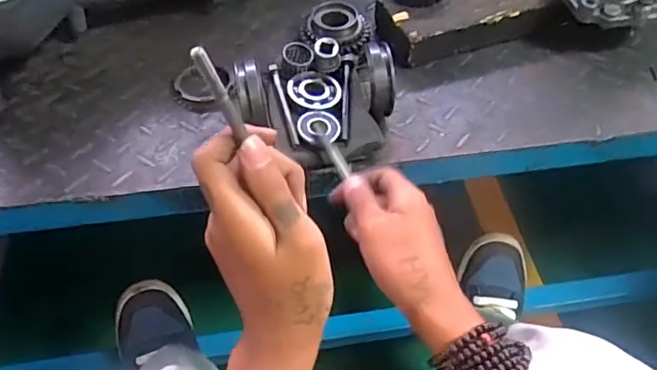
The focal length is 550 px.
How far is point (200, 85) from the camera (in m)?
0.562
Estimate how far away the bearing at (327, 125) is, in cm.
50.4
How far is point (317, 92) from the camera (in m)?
0.525
